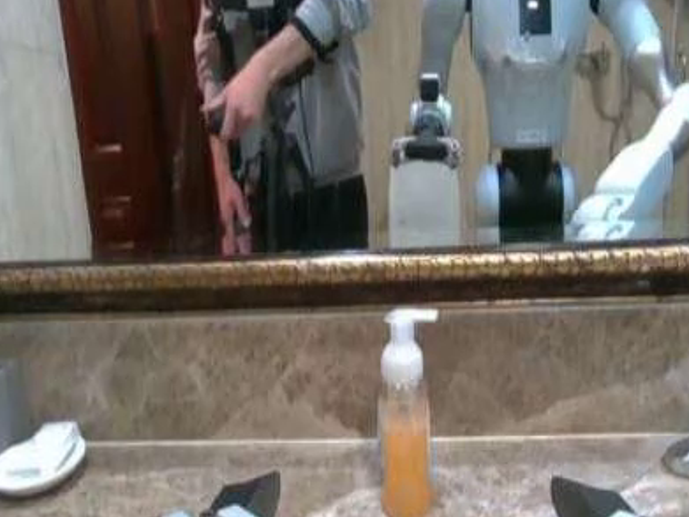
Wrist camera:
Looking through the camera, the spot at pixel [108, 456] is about 618 millimeters away.
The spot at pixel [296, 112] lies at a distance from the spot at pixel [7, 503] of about 970 millimeters.
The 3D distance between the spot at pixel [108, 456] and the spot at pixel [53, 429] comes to 59 millimeters.
